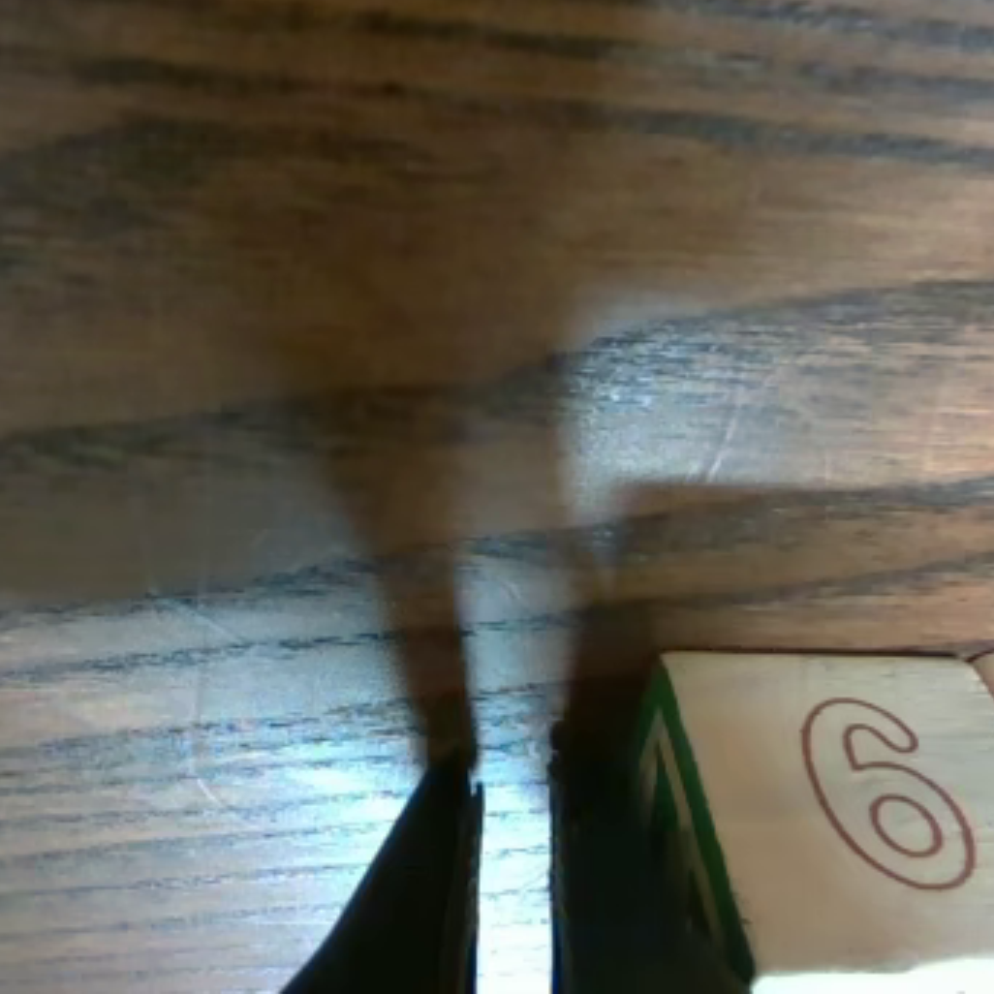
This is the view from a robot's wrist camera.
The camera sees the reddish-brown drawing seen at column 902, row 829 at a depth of 7.4 centimetres.
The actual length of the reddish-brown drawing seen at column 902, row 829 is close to 1.7 centimetres.
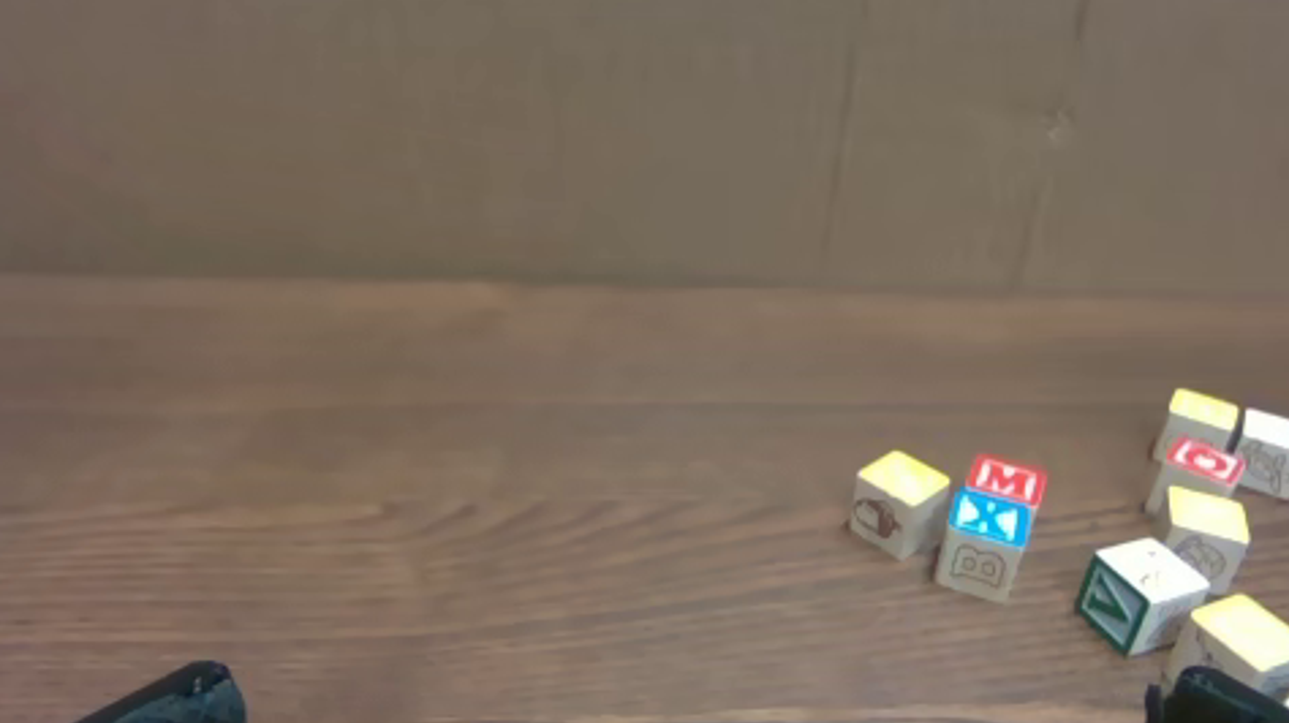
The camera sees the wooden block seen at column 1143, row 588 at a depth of 32.6 centimetres.
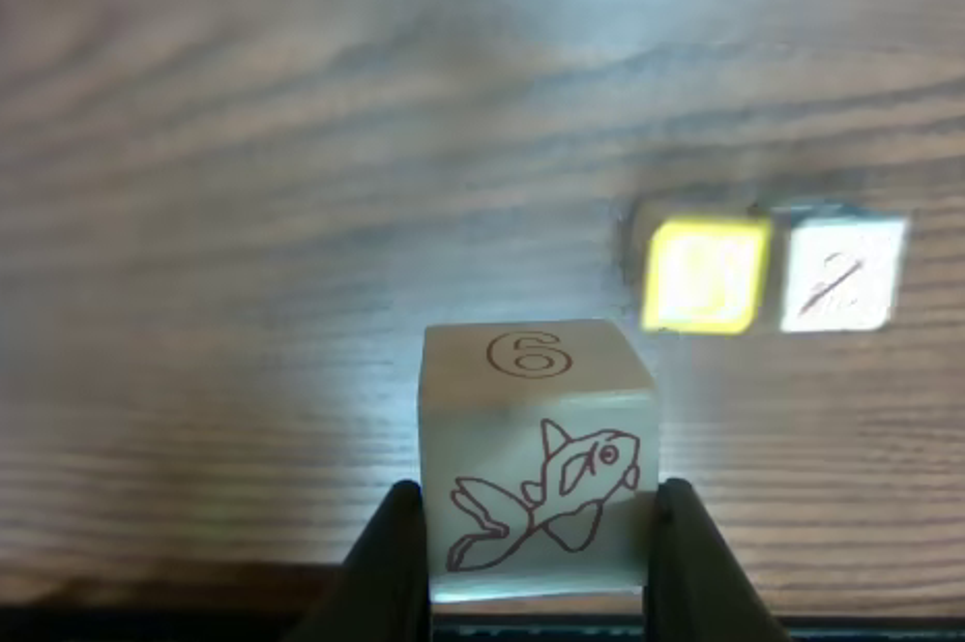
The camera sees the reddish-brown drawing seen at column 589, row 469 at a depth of 8.7 centimetres.
